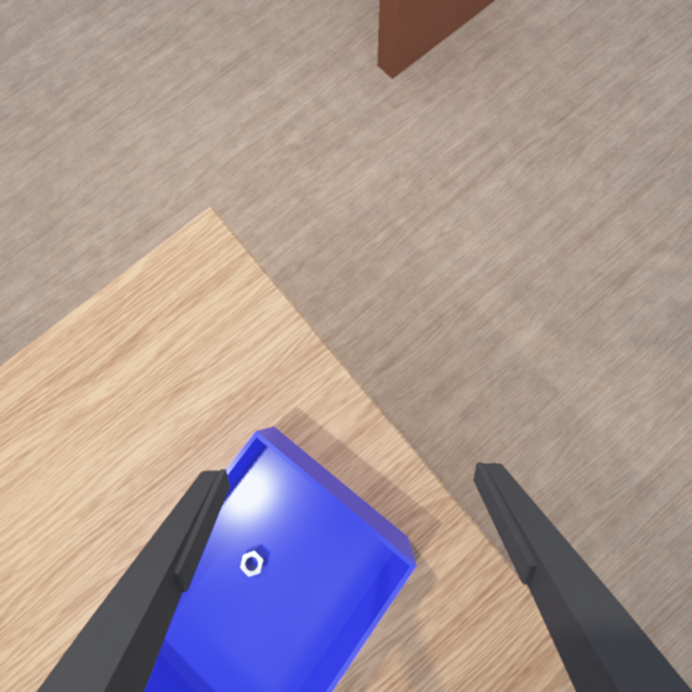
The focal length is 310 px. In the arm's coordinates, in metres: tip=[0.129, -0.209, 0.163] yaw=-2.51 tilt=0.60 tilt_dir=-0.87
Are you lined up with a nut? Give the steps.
Nut: pixel (246, 564)
Spot straight below the gripper: (359, 433)
Error right in the picture ≈ -0.092 m
Error up in the picture ≈ -0.097 m
Picture right, in the arm's axes = (cos(yaw), sin(yaw)) = (cos(-2.51), sin(-2.51)) = (-0.807, -0.590)
Picture up, in the arm's axes = (-sin(yaw), cos(yaw)) = (0.590, -0.807)
Move = error right · picture right + error up · picture up = -0.092 · (-0.807, -0.590) + (-0.097) · (0.590, -0.807) = (0.017, 0.133) m
Target = tip + move = (0.129, -0.209) + (0.017, 0.133) = (0.146, -0.076) m
Distance to move = √(0.017² + 0.133²) = 0.134 m
Lined up (within 0.02 m)? 0.134 ≥ 0.02, so no
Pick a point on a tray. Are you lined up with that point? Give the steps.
Tray: pixel (295, 585)
Spot straight below the gripper: (359, 433)
Error right in the picture ≈ -0.054 m
Error up in the picture ≈ -0.115 m
Picture right, in the arm's axes = (cos(yaw), sin(yaw)) = (cos(-2.51), sin(-2.51)) = (-0.807, -0.590)
Picture up, in the arm's axes = (-sin(yaw), cos(yaw)) = (0.590, -0.807)
Move = error right · picture right + error up · picture up = -0.054 · (-0.807, -0.590) + (-0.115) · (0.590, -0.807) = (-0.024, 0.125) m
Target = tip + move = (0.129, -0.209) + (-0.024, 0.125) = (0.105, -0.084) m
Distance to move = √((-0.024)² + 0.125²) = 0.127 m
Lined up (within 0.02 m)? 0.127 ≥ 0.02, so no
